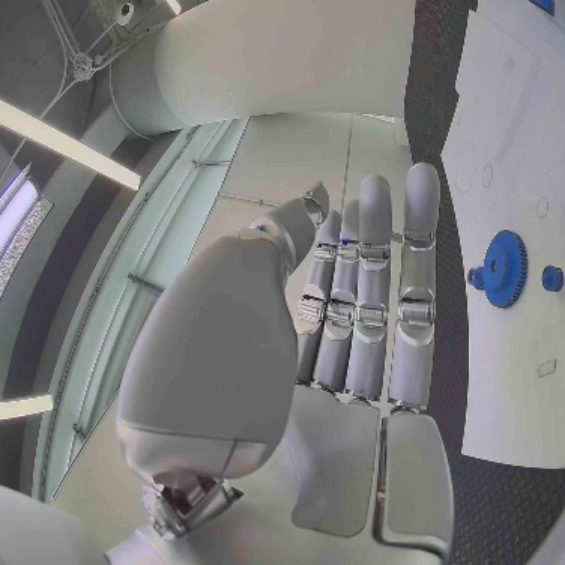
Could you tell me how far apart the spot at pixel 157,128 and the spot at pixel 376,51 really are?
approximately 6.0 ft
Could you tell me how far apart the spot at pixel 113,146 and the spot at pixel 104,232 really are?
approximately 2.2 ft
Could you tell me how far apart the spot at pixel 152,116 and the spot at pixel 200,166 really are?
approximately 2.3 ft
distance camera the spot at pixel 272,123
approximately 5.2 ft
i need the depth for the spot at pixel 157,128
approximately 4.8 ft
